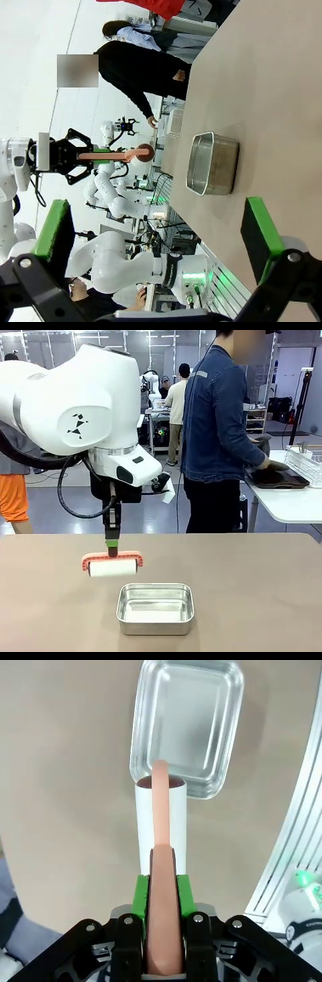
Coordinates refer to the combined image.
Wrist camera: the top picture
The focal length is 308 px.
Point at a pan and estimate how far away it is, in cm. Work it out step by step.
Location: (213, 164)
Endpoints: (208, 194), (217, 134)
Apparent size = √((217 - 208)² + (194 - 134)²) = 61 px
Physical size ≈ 11.4 cm
Depth = focal length × physical size / apparent size = 308 × 11.4 / 61 = 57.6 cm
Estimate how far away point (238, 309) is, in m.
0.70
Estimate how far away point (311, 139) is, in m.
0.34
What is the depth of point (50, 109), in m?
4.51
